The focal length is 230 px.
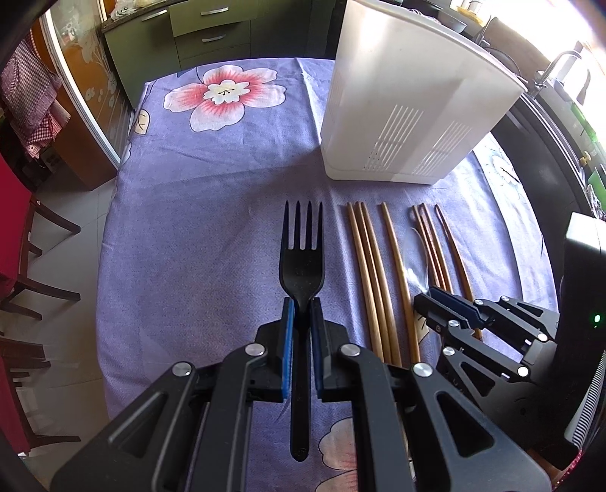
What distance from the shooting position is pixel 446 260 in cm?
19.6

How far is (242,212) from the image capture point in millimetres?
190

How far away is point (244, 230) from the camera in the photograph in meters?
0.184

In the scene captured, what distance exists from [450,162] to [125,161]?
349 millimetres

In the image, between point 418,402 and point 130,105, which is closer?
point 418,402

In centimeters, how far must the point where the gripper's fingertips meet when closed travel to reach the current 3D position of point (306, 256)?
3.0

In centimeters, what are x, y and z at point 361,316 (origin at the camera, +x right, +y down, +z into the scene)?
(4.7, 5.2, 17.1)

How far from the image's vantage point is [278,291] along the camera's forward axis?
172mm

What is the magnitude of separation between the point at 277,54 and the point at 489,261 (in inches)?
69.43

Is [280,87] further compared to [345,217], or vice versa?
[280,87]

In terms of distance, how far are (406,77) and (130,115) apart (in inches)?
69.90

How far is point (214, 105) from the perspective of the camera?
0.238 m

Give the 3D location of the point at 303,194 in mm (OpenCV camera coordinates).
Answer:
(3, -47, 202)

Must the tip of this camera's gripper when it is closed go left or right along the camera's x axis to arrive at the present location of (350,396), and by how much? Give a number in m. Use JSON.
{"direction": "right", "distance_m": 0.018}

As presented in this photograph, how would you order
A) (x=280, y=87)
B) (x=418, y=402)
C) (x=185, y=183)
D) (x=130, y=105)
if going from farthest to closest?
(x=130, y=105)
(x=280, y=87)
(x=185, y=183)
(x=418, y=402)

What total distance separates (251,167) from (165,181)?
0.088 m

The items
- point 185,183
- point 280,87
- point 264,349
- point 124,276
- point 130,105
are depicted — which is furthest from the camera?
point 130,105

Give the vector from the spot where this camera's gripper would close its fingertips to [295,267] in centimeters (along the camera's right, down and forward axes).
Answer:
(-0.3, -2.4, 0.0)

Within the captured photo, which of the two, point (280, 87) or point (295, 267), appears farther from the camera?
point (280, 87)

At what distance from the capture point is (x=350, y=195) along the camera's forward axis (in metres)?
0.208

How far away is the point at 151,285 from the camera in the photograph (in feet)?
0.526

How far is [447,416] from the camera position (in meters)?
0.049

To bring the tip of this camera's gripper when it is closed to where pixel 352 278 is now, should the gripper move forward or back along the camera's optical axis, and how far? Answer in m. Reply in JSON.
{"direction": "forward", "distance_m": 0.050}

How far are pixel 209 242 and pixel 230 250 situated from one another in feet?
0.066

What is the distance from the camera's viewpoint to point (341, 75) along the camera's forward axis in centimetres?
12.4

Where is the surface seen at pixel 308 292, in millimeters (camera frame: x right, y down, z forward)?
(5, 24, 126)

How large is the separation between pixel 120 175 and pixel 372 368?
11.18 inches
